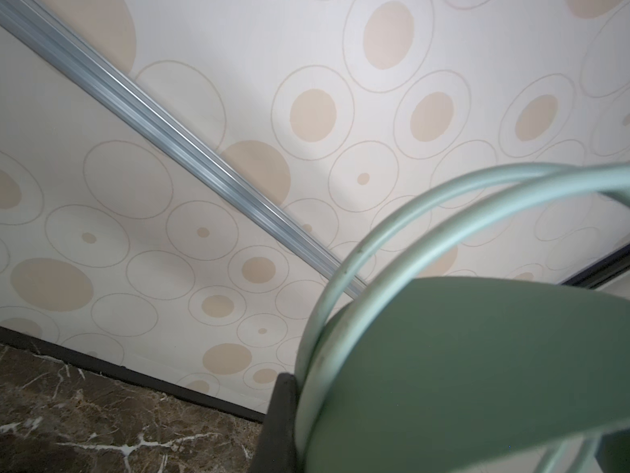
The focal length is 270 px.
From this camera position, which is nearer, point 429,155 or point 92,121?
point 92,121

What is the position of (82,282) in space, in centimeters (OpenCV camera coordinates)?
(-36.7, 6.8, 40.5)

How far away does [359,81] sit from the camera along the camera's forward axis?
1.064 feet

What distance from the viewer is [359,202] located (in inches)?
16.47

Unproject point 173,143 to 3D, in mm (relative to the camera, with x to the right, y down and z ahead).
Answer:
(-159, -97, 293)

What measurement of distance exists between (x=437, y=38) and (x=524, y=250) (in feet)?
1.41

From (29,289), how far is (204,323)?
0.27m

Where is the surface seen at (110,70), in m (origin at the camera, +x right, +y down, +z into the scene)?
(-0.200, -0.151, 0.251)

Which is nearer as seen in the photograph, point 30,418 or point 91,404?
point 30,418

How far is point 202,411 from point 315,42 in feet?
2.16

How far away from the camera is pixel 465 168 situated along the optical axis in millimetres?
419

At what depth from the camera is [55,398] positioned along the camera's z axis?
1.292ft

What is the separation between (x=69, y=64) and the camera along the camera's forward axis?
234mm

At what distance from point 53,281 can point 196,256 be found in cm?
21.8

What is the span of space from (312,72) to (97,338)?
1.803 ft

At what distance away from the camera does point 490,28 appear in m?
0.32

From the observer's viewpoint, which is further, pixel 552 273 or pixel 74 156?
pixel 552 273

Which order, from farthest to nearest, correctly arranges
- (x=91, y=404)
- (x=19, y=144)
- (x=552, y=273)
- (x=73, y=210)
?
(x=552, y=273) → (x=91, y=404) → (x=73, y=210) → (x=19, y=144)

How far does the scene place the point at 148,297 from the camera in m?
0.45

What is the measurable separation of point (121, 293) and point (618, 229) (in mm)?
939

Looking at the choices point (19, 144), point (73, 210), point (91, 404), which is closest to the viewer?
point (19, 144)

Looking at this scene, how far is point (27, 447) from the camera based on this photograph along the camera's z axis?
1.128ft

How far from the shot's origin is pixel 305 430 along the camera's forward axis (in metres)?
0.07
